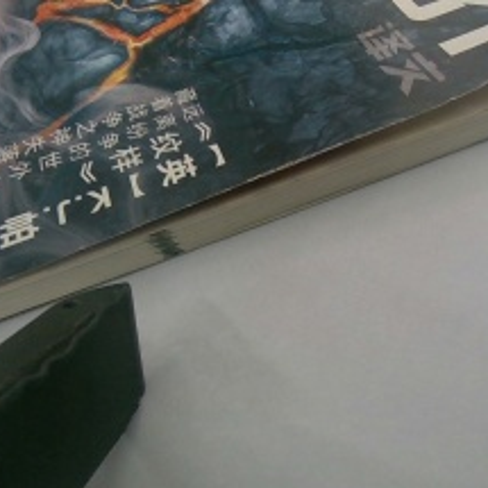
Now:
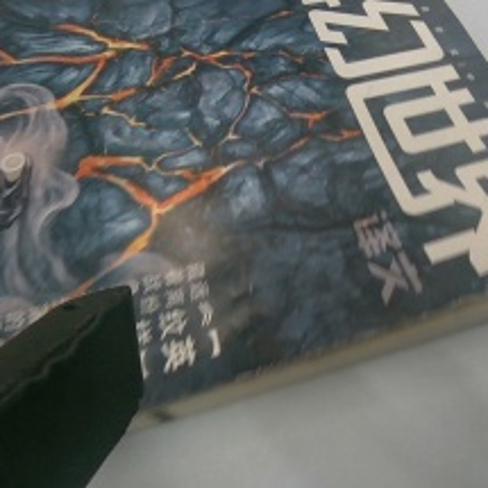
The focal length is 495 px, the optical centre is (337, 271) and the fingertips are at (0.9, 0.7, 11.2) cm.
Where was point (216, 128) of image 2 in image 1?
out of view
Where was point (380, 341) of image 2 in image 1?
[403, 139]
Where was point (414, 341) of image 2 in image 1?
[437, 153]
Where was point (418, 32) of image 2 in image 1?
out of view
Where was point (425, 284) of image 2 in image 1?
[448, 73]
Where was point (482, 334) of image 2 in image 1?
out of view
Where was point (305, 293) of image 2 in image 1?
[314, 100]
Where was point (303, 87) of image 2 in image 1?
out of view
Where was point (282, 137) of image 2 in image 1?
out of view
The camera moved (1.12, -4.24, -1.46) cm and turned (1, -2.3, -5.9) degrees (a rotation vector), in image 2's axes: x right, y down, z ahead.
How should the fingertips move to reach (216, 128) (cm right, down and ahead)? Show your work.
Match in image 1: out of view, so can't triangulate
Depth ≈ 15.6 cm
Right of the camera = (x - centre x) · depth / focal length = (216 - 337) · 15.6 / 495 = -3.8 cm
Down from the camera = (y - centre y) · depth / focal length = (128 - 271) · 15.6 / 495 = -4.5 cm
From the fingertips = (right, down, depth) - fingertips = (-3.8, -4.5, 15.6) - (0.9, 0.7, 11.2) = (-4.7, -5.2, 4.4) cm
If I closed now, would that point be between the fingertips? no
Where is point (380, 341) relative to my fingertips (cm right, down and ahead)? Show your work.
Match in image 1: (403, 139)
Lens distortion: small
With the camera's turn undone = (403, 139) rotated by (-1, 2.3, 5.9) degrees = (436, 156)
Disparity in y = 156 - 341 = -185 px
Pixels from centre = 156 - 271 = -115 px
Depth = (focal length · move down - pixels from centre · move ahead) / disparity = (495 · (-4.24) - (-115) · (-1.46)) / (-185) = (-2098.8 - 167.9) / (-185) = -2266.7 / (-185) = 12.3 cm
Right of the camera = (x - centre x) · depth / focal length = (380 - 337) · 12.3 / 495 = 1.1 cm
Down from the camera = (y - centre y) · depth / focal length = (341 - 271) · 12.3 / 495 = 1.7 cm
From the fingertips = (right, down, depth) - fingertips = (1.1, 1.7, 12.3) - (0.9, 0.7, 11.2) = (0.2, 1.0, 1.1) cm
If I closed now, would that point be between the fingertips? maybe
